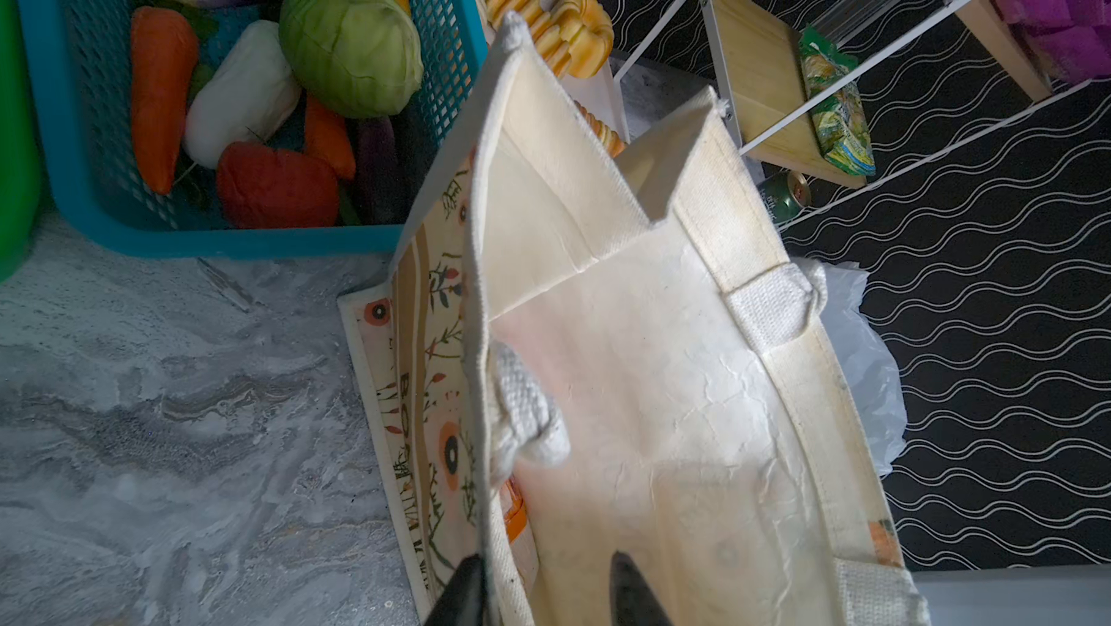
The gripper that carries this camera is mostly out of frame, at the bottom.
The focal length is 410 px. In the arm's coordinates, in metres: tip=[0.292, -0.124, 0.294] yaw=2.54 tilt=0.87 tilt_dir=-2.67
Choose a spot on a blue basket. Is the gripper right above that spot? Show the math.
Blue basket: at (68, 98)
Where the gripper would land: (372, 498)
Offset right in the picture ~ -0.176 m
Offset up in the picture ~ 0.189 m
Picture right, in the arm's axes = (cos(yaw), sin(yaw)) = (cos(2.54), sin(2.54)) = (-0.824, 0.566)
Picture up, in the arm's axes = (-sin(yaw), cos(yaw)) = (-0.566, -0.824)
Move = offset right * picture right + offset up * picture up = -0.176 * (-0.824, 0.566) + 0.189 * (-0.566, -0.824) = (0.038, -0.255) m
New position = tip + move = (0.292, -0.124) + (0.038, -0.255) = (0.330, -0.379) m
Length of the move = sqrt(0.038**2 + (-0.255)**2) = 0.258 m
Lined up (within 0.02 m)? 0.258 >= 0.02, so no
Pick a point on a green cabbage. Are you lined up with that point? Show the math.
Green cabbage: at (350, 41)
Where the gripper would land: (372, 498)
Offset right in the picture ~ -0.059 m
Offset up in the picture ~ 0.286 m
Picture right, in the arm's axes = (cos(yaw), sin(yaw)) = (cos(2.54), sin(2.54)) = (-0.824, 0.566)
Picture up, in the arm's axes = (-sin(yaw), cos(yaw)) = (-0.566, -0.824)
Move = offset right * picture right + offset up * picture up = -0.059 * (-0.824, 0.566) + 0.286 * (-0.566, -0.824) = (-0.113, -0.269) m
New position = tip + move = (0.292, -0.124) + (-0.113, -0.269) = (0.179, -0.393) m
Length of the move = sqrt((-0.113)**2 + (-0.269)**2) = 0.292 m
Lined up (within 0.02 m)? 0.292 >= 0.02, so no
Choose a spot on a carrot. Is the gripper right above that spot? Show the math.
Carrot: at (163, 37)
Where the gripper would land: (372, 498)
Offset right in the picture ~ -0.168 m
Offset up in the picture ~ 0.284 m
Picture right, in the arm's axes = (cos(yaw), sin(yaw)) = (cos(2.54), sin(2.54)) = (-0.824, 0.566)
Picture up, in the arm's axes = (-sin(yaw), cos(yaw)) = (-0.566, -0.824)
Move = offset right * picture right + offset up * picture up = -0.168 * (-0.824, 0.566) + 0.284 * (-0.566, -0.824) = (-0.022, -0.329) m
New position = tip + move = (0.292, -0.124) + (-0.022, -0.329) = (0.270, -0.453) m
Length of the move = sqrt((-0.022)**2 + (-0.329)**2) = 0.330 m
Lined up (within 0.02 m)? 0.330 >= 0.02, so no
